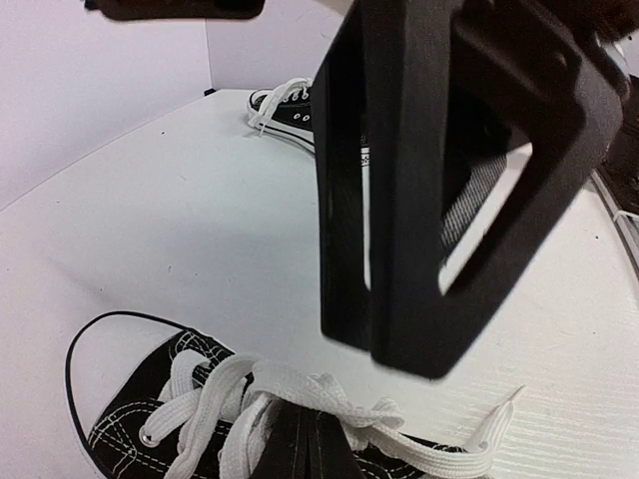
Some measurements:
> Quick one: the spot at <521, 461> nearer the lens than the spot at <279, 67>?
Yes
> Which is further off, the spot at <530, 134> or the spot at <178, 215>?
spot at <178, 215>
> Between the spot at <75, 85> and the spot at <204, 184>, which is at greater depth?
spot at <75, 85>
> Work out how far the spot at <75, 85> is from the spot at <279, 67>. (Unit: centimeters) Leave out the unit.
40.9
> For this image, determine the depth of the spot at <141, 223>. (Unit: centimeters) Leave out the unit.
28.6
